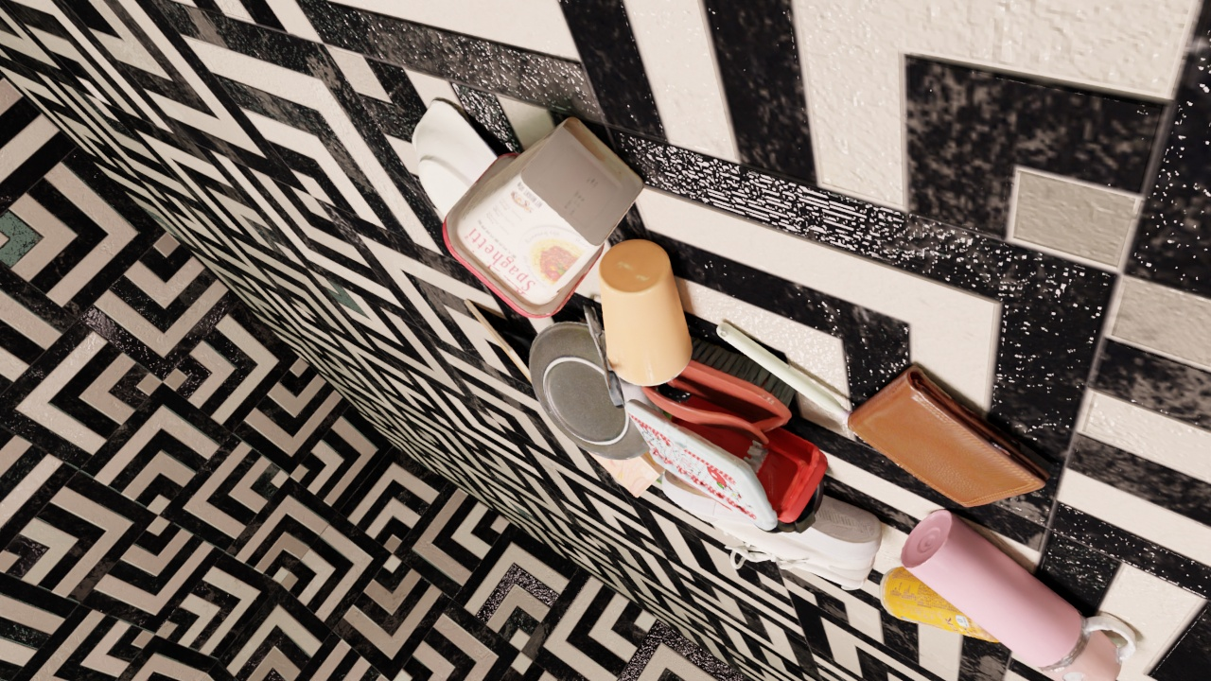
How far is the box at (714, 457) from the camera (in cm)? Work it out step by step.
Opposite edges: (630, 400), (809, 502)
Actual span across the view ≈ 19.4 cm
Span in pixels = √((809 − 630)² + (502 − 400)²) = 206 px
Focal length ≈ 870 px
Distance = focal length × actual span ÷ span in pixels = 870 × 19.4 ÷ 206 = 81.9 cm
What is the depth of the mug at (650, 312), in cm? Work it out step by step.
Opposite edges: (634, 239), (654, 386)
Actual span across the view ≈ 12.7 cm
Span in pixels = √((654 − 634)² + (386 − 239)²) = 148 px
Distance = focal length × actual span ÷ span in pixels = 870 × 12.7 ÷ 148 = 74.7 cm
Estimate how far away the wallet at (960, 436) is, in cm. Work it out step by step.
Opposite edges: (882, 387), (1020, 495)
Actual span across the view ≈ 13.1 cm
Span in pixels = √((1020 − 882)² + (495 − 387)²) = 175 px
Distance = focal length × actual span ÷ span in pixels = 870 × 13.1 ÷ 175 = 65.1 cm
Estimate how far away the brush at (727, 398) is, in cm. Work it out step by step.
Opposite edges: (643, 389), (766, 436)
Actual span across the view ≈ 12.0 cm
Span in pixels = √((766 − 643)² + (436 − 389)²) = 132 px
Distance = focal length × actual span ÷ span in pixels = 870 × 12.0 ÷ 132 = 79.1 cm
